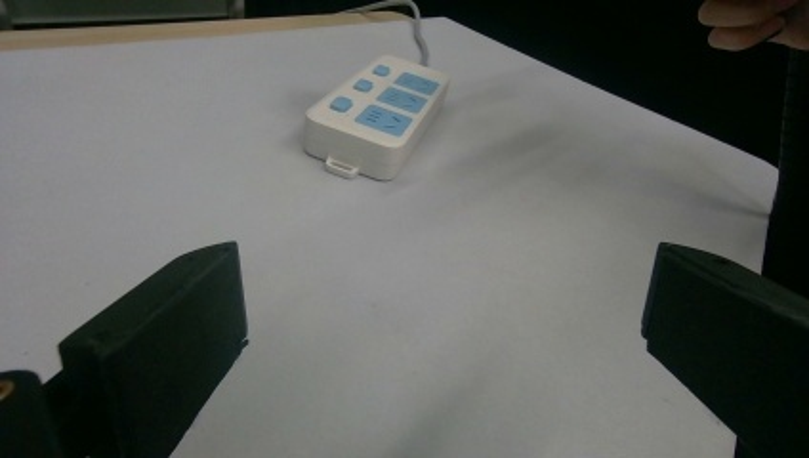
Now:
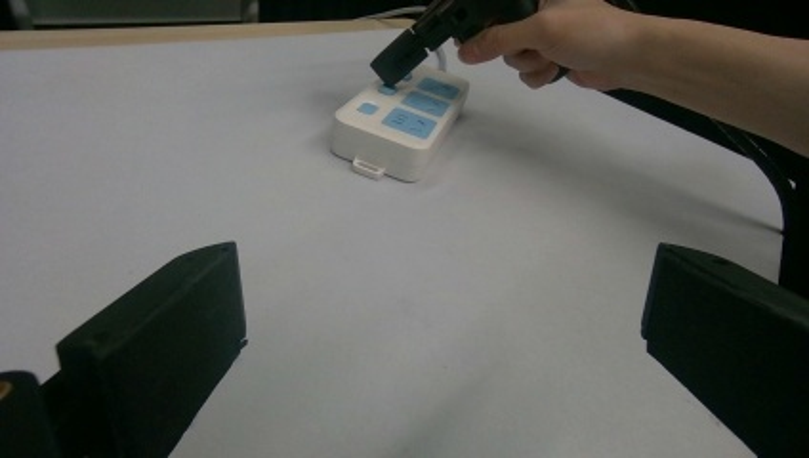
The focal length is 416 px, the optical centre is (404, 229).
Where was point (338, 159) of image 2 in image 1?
[311, 158]
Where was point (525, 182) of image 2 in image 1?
[504, 177]
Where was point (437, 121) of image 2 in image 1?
[413, 117]
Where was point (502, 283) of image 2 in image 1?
[477, 282]
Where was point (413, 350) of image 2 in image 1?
[381, 353]
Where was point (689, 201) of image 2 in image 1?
[671, 192]
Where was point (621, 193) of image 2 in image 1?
[601, 186]
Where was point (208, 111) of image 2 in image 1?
[179, 112]
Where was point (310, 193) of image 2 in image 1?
[281, 195]
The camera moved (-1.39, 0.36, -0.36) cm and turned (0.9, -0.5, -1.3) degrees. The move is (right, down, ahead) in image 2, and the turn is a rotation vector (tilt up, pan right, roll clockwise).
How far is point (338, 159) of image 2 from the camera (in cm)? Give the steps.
Match in image 1: (311, 158)
Lens distortion: small
Corrected for the turn = (311, 158) rotated by (-0.9, 0.5, 1.3) degrees = (317, 163)
Shift in x = 317 − 338 = -21 px
Pixels from centre = 317 − 404 = -87 px
Depth = (focal length × move right − pixels from centre × move ahead) / shift = (416 × (-1.39) − (-87) × (-0.36)) / (-21) = (-578.24 − 31.32) / (-21) = -609.56 / (-21) = 29.0 cm
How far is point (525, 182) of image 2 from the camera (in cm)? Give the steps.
Match in image 1: (504, 177)
Lens distortion: small
Corrected for the turn = (504, 177) rotated by (-0.9, 0.5, 1.3) degrees = (509, 186)
Shift in x = 509 − 525 = -16 px
Pixels from centre = 509 − 404 = 105 px
Depth = (focal length × move right − pixels from centre × move ahead) / shift = (416 × (-1.39) − 105 × (-0.36)) / (-16) = (-578.24 − (-37.8)) / (-16) = -540.44 / (-16) = 33.8 cm
